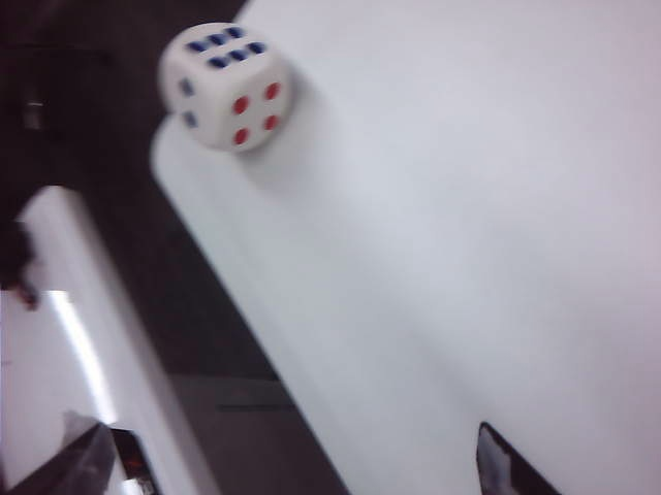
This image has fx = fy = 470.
How far into the scene is the dice seen at <226, 85>, counting from the camera (m)? Round it. Leave out the unit.
Answer:
0.37
Depth of the spot at <232, 479> from the viewer (m)? Round it. Leave out the unit.
Answer:
0.41
The spot at <493, 312> is how far from the camera (m)? Round it. Leave out the unit.
Answer:
0.33
